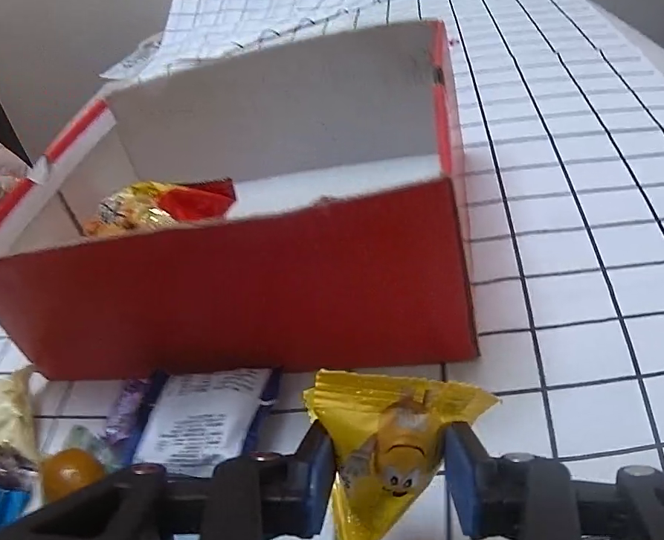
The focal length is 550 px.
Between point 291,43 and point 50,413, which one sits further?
point 291,43

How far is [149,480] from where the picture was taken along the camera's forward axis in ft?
0.29

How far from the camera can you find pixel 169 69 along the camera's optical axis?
2.616 ft

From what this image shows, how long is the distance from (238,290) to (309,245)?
4.5cm

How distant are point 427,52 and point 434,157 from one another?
0.08 m

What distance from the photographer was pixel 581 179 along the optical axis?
352 mm

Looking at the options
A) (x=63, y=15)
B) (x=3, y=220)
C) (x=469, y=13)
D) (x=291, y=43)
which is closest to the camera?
(x=3, y=220)

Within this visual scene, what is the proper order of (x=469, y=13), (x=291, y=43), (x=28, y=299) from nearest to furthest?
(x=28, y=299), (x=291, y=43), (x=469, y=13)

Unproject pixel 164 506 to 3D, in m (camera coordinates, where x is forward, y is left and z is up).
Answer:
(0.089, 0.031, -0.041)

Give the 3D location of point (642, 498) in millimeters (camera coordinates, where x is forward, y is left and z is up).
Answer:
(72, -48, -36)

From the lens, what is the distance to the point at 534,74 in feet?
1.63

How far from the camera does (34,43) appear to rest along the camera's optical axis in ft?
3.75

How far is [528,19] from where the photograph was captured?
62.2 centimetres

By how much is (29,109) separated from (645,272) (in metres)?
1.45

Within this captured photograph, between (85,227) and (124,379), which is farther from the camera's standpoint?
(85,227)

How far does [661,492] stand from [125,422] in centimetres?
27.2

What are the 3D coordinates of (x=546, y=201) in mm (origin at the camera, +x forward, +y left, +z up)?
(345, -140, 47)

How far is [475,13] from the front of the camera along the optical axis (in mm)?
682

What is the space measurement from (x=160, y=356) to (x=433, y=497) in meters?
0.17

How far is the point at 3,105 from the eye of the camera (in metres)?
1.24

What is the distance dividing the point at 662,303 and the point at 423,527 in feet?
0.56

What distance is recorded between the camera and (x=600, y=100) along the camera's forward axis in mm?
430

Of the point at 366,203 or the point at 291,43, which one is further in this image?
the point at 291,43
